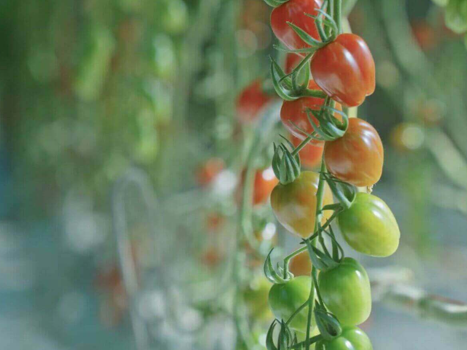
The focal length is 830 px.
Along the viewing direction, how far away is pixel <365, 161>? Reply in plain English.

0.440 metres from the camera.

Find the distance between the cherry tomato at pixel <346, 292> and the camera. Reply in plain English.

I'd say 0.441 metres.

How far is pixel <324, 55> from where the picture was taken? Reply in plain English.

Looks like 0.437 metres.

Estimate how far from the lens pixel <345, 204> is. Reply in plain English.

Close to 0.454 metres.

i need the depth for pixel <349, 286>
Reply in plain English.

Roughly 0.440 metres from the viewpoint.

how far apart the cherry tomato at pixel <346, 292> and pixel <349, 286>
Reply in plain English.

My estimate is 0.004 metres.

